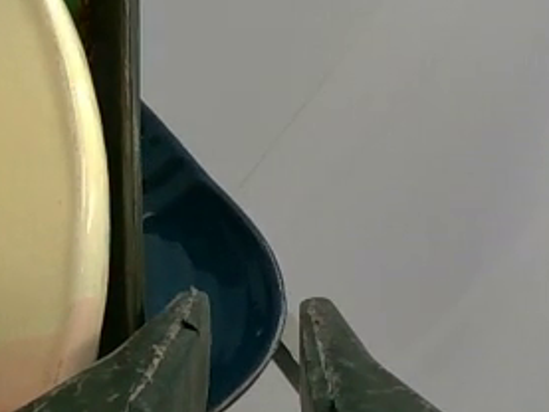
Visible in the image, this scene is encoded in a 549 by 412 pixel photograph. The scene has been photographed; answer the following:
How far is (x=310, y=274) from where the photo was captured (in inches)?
30.51

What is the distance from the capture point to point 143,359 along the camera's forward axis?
10.6cm

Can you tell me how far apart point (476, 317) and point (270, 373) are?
0.739 feet

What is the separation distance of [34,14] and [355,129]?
61.7 centimetres

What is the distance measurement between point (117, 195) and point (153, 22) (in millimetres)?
439

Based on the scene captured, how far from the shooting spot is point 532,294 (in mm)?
665

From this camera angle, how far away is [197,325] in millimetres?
141

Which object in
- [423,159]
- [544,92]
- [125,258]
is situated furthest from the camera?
[423,159]

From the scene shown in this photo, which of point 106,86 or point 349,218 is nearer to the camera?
point 106,86

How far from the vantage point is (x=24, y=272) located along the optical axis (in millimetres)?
138

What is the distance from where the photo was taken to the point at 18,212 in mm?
141

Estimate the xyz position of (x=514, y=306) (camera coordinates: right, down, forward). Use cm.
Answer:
(20.8, 8.7, 67.3)

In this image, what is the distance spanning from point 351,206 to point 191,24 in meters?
0.254

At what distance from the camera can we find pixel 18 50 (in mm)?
149

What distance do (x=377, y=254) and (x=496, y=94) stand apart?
0.597 ft

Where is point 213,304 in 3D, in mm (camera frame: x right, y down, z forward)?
(-24, 38, 299)

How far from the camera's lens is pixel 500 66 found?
2.236 feet

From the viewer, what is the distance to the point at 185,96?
0.642 m

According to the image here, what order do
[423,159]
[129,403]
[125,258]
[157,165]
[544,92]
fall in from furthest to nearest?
[423,159] → [544,92] → [157,165] → [125,258] → [129,403]

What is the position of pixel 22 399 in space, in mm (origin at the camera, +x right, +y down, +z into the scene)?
(-43, 33, 131)

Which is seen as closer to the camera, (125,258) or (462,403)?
(125,258)

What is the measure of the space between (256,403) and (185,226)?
523 mm
